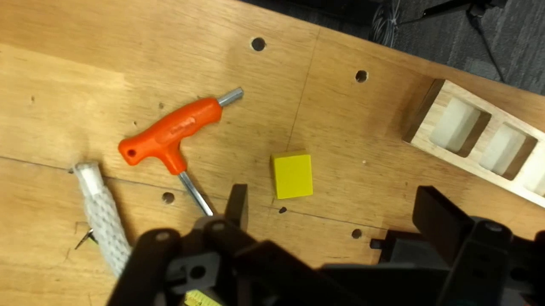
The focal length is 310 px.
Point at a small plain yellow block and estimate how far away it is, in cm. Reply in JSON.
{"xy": [290, 162], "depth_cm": 22.5}
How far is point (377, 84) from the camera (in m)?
0.236
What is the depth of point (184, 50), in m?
0.215
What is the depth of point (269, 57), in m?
0.222
